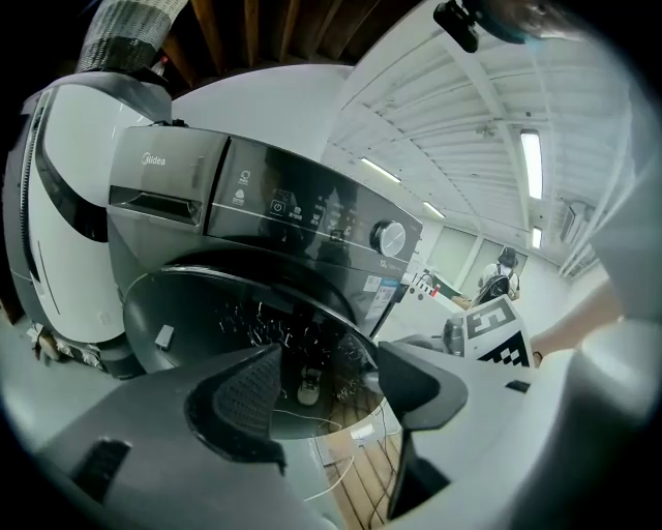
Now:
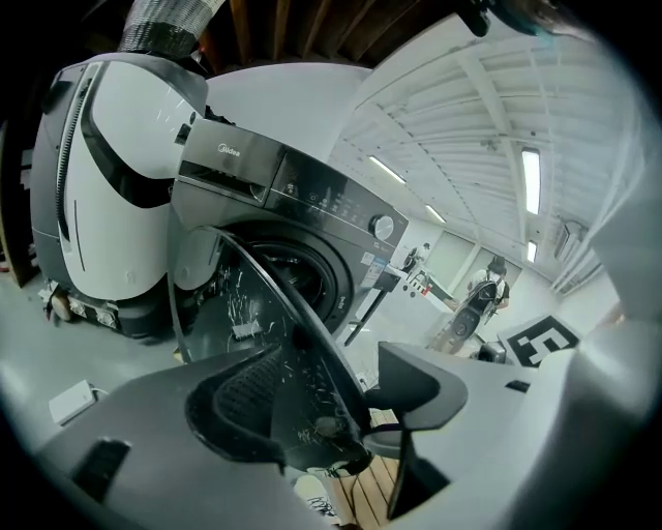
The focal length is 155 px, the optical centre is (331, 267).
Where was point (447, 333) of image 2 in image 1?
[463, 335]
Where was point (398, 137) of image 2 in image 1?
[389, 134]
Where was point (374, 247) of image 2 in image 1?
[381, 267]
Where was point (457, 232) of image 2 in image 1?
[458, 226]
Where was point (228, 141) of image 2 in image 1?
[154, 148]
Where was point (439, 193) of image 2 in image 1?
[435, 188]
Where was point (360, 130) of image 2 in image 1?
[349, 133]
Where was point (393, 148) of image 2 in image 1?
[384, 147]
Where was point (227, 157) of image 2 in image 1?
[154, 170]
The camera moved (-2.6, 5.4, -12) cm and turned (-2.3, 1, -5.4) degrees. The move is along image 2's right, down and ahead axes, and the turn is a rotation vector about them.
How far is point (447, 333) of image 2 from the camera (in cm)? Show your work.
Match in image 1: (463, 335)
Lens distortion: too large to triangulate
Depth by eye ~ 180.9 cm
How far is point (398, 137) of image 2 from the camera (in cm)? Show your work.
Match in image 1: (389, 134)
Lens distortion: too large to triangulate
Depth by eye ~ 229.2 cm
